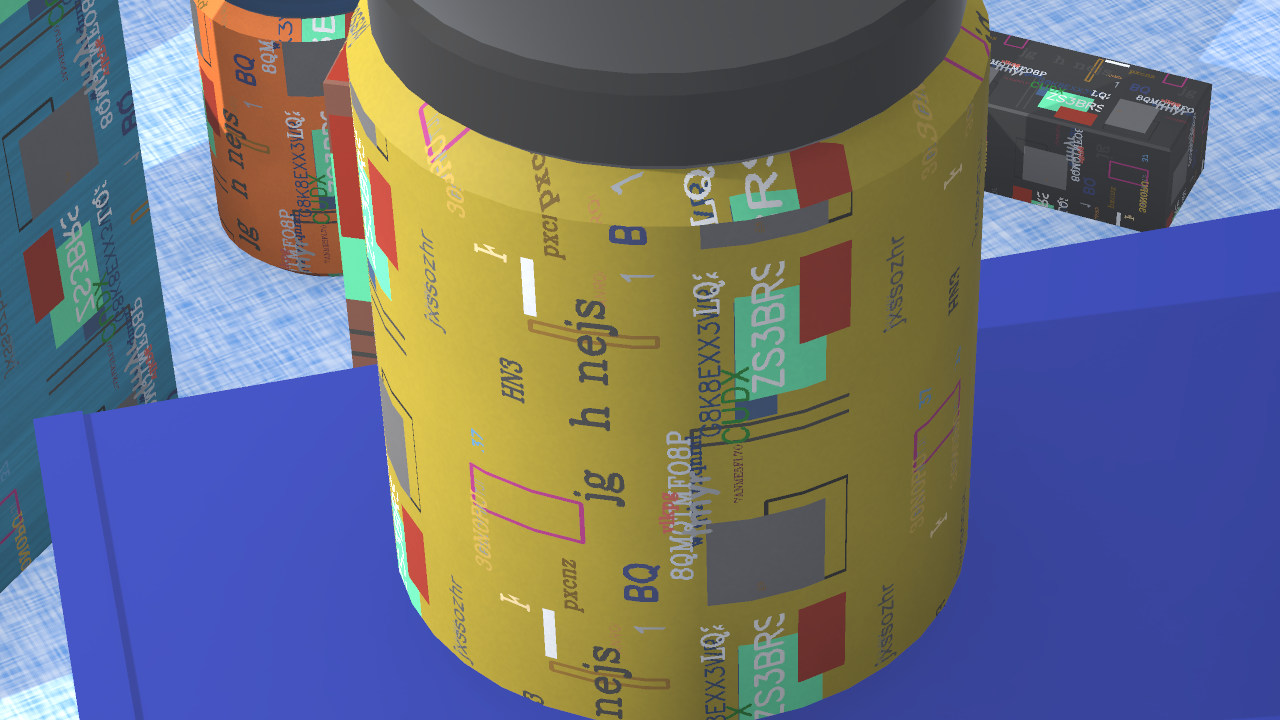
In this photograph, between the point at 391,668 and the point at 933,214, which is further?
the point at 391,668

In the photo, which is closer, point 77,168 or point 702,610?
point 702,610

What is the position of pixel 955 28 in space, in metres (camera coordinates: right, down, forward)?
(0.042, -0.044, 0.445)

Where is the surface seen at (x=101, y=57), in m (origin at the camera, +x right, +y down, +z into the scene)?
(-0.151, -0.085, 0.934)

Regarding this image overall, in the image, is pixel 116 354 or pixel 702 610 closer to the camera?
pixel 702 610

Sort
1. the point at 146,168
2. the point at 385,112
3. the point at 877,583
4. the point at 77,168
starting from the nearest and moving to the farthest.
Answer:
the point at 385,112, the point at 877,583, the point at 77,168, the point at 146,168

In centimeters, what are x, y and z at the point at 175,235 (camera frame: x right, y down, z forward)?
(-15.4, -4.1, 110.3)

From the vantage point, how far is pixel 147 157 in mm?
1138

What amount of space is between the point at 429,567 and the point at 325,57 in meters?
0.547

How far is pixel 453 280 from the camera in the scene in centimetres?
44.7

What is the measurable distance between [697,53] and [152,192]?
28.37 inches

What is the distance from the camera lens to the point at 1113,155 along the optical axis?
1.076 metres

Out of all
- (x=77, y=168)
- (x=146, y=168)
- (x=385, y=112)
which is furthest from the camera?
(x=146, y=168)

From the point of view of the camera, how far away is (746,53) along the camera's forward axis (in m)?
0.422

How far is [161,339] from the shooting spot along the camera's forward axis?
1.007 meters

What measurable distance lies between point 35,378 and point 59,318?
1.8 cm

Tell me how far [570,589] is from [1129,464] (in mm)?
111

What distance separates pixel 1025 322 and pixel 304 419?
0.123 meters

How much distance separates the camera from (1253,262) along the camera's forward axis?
1.891ft

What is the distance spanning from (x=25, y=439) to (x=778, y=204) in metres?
0.566

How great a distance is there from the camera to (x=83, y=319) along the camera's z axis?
966 mm

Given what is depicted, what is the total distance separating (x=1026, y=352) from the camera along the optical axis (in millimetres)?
559

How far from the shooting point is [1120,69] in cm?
110.0
